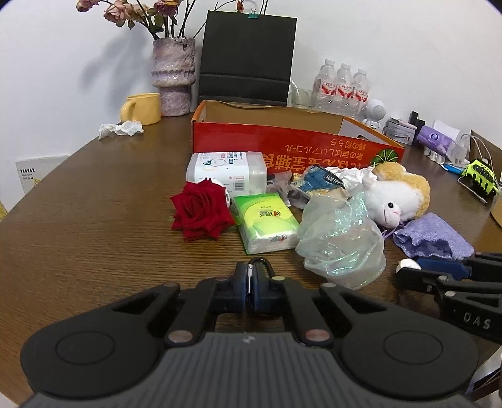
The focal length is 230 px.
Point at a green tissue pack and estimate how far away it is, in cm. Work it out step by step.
Pixel: (267, 224)
Opposite edges: (238, 226), (295, 218)
Size in pixels = √((295 - 238)² + (226 - 218)²) = 58 px
Real size ≈ 5.3 cm
Depth = focal length · real size / size in pixels = 230 · 5.3 / 58 = 21.0 cm
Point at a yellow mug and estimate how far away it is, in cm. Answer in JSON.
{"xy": [141, 108], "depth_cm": 51.8}
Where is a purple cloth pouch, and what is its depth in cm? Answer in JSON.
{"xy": [427, 235], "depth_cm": 20.6}
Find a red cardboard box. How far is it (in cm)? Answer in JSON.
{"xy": [293, 139], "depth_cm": 29.2}
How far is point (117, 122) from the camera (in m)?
0.73
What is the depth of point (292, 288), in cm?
9.0
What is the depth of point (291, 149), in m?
0.30
